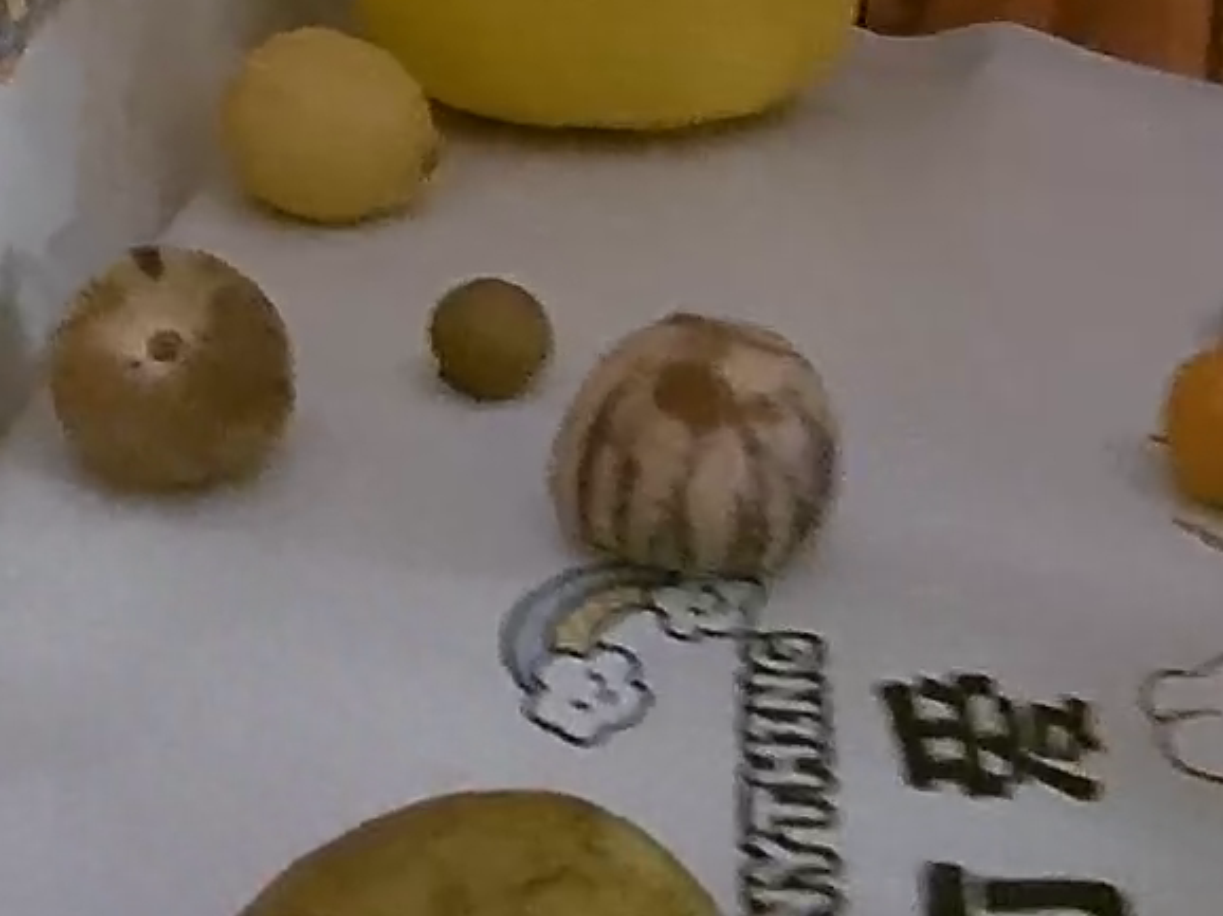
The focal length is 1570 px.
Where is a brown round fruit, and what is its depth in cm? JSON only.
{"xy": [170, 367], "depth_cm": 30.3}
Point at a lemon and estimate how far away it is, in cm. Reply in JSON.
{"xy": [329, 123], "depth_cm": 41.1}
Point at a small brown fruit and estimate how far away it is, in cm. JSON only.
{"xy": [487, 335], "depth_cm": 34.2}
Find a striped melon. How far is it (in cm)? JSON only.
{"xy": [695, 436], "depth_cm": 26.9}
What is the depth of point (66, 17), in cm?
33.6
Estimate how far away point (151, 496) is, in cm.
31.7
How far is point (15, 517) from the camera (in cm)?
30.9
